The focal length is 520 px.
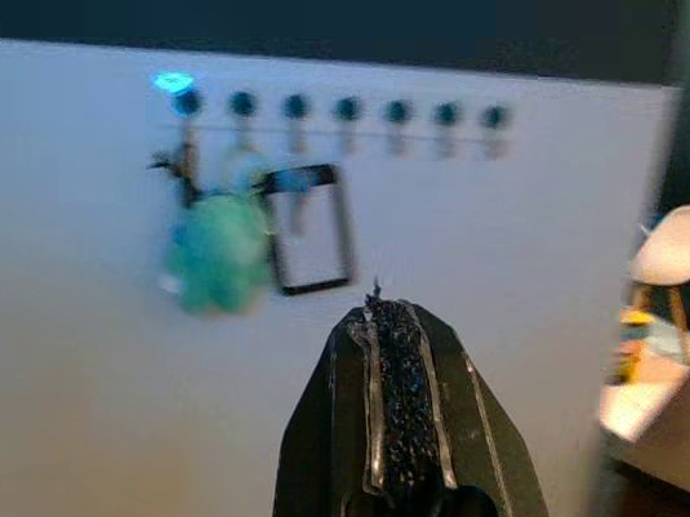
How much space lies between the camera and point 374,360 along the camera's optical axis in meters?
0.081

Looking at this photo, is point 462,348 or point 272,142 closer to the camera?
point 462,348

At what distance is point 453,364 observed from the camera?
8.4 cm

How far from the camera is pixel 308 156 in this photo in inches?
14.43

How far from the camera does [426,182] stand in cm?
39.1

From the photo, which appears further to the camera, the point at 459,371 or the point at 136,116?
the point at 136,116

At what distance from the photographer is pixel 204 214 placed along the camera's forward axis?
35.0 centimetres

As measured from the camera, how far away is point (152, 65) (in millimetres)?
336

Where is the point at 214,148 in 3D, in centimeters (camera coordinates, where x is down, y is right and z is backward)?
(-7.5, -8.9, -35.4)

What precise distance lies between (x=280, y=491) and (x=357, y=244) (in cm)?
32.4

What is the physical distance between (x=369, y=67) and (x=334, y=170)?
74mm

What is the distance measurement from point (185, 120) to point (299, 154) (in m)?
0.080

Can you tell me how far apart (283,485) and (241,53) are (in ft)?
1.057

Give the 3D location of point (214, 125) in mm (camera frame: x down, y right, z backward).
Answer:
(-90, -88, -350)

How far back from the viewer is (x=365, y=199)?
38.4cm

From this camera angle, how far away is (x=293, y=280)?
0.387 metres

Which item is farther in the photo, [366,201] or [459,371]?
[366,201]

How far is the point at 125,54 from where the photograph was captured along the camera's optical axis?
13.06 inches

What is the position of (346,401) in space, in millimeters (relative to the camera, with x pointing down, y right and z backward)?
(21, 0, -76)

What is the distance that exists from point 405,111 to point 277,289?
159mm

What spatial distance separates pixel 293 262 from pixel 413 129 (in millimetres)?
129
